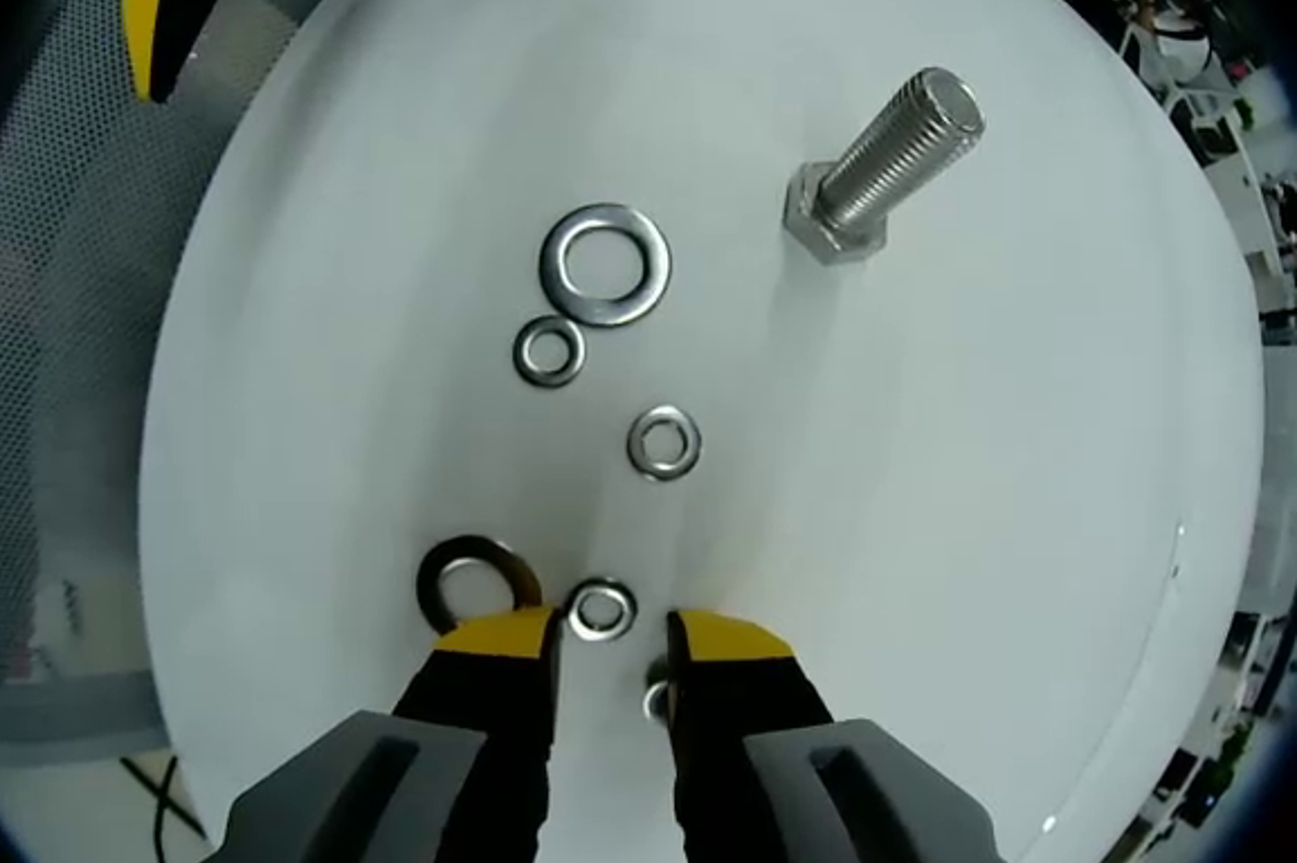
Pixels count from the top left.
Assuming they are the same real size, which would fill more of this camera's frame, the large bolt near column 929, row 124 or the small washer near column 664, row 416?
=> the large bolt
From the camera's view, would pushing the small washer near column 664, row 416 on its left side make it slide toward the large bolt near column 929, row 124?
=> yes
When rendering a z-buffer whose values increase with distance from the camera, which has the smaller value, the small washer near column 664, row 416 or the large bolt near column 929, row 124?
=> the large bolt
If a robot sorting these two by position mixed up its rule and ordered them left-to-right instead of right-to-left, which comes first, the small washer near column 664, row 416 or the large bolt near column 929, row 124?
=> the small washer
